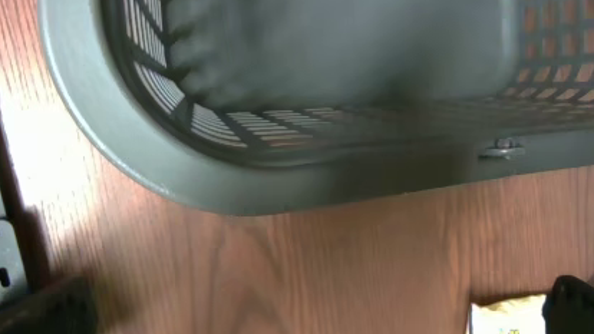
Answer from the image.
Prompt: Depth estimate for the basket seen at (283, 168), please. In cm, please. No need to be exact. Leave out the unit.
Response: 17

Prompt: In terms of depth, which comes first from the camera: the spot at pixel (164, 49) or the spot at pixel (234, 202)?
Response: spot at pixel (234, 202)

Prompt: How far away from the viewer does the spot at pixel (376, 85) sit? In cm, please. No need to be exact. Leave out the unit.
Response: 44

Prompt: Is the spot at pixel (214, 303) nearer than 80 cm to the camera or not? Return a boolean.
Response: true

